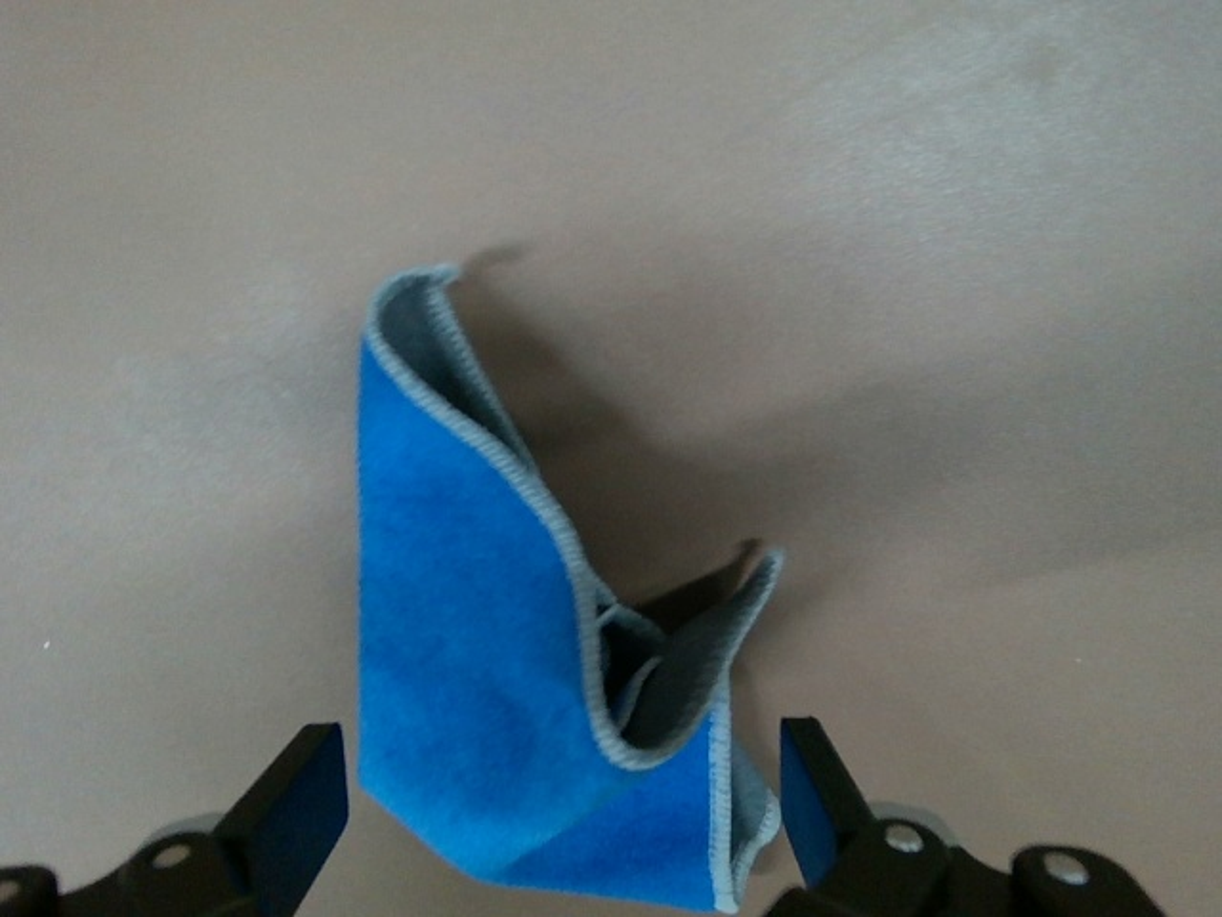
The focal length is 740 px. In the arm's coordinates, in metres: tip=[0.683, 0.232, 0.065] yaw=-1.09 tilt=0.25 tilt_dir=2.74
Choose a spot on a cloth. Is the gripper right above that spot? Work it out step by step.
Cloth: pixel (478, 650)
Where the gripper would land: (575, 710)
Offset right in the image ~ -0.034 m
Offset up in the image ~ -0.003 m
Image right, in the arm's axes = (cos(yaw), sin(yaw)) = (cos(-1.09), sin(-1.09)) = (0.462, -0.887)
Image up, in the arm's axes = (-sin(yaw), cos(yaw)) = (0.887, 0.462)
Move = offset right * image right + offset up * image up = -0.034 * (0.462, -0.887) + (-0.003) * (0.887, 0.462) = (-0.018, 0.029) m
Target = tip + move = (0.683, 0.232) + (-0.018, 0.029) = (0.665, 0.261) m
Distance to move = sqrt((-0.018)**2 + 0.029**2) = 0.034 m
Lined up (within 0.02 m)? 0.034 >= 0.02, so no
